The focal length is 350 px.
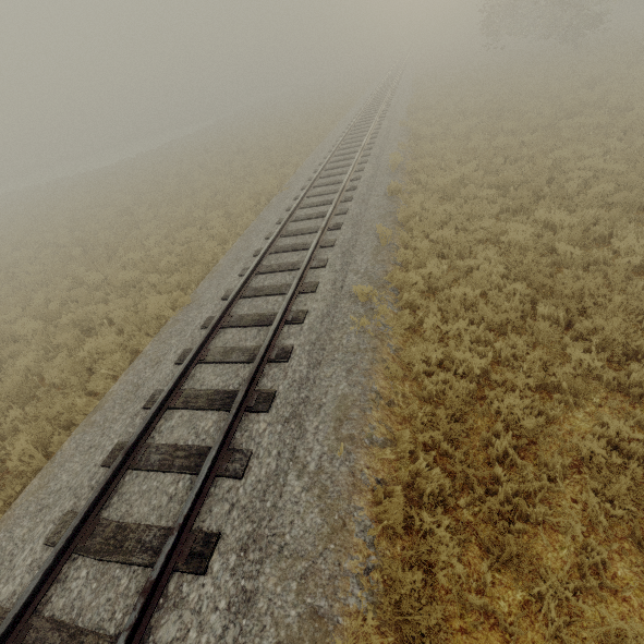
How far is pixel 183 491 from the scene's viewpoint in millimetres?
4927

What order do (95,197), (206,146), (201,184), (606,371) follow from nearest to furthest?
1. (606,371)
2. (201,184)
3. (95,197)
4. (206,146)

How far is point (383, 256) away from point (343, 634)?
7.28 metres

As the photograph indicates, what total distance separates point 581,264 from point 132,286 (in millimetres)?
12939

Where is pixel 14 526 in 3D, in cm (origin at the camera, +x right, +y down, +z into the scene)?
(-454, 302, 539)

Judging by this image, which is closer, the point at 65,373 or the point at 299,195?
the point at 65,373

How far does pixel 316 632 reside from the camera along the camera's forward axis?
3.53 metres

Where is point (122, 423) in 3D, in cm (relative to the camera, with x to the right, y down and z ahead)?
(-352, 178, 633)

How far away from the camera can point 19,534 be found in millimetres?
5269

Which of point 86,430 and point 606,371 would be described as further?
point 86,430

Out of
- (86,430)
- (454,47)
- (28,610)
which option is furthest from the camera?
(454,47)

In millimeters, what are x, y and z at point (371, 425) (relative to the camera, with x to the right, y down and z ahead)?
(744, 1546, 5271)

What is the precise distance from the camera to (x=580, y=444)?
13.9 feet

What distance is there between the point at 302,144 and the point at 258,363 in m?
20.5

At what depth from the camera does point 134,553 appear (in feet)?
14.4

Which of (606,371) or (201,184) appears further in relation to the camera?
(201,184)

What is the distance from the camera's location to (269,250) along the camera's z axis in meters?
10.2

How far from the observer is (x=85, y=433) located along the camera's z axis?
21.6 ft

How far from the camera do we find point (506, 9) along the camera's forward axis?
89.0 feet

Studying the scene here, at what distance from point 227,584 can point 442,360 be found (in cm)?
452

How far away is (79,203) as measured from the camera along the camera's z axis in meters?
25.4

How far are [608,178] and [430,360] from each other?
7851 mm

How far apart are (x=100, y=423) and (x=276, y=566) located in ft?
14.8
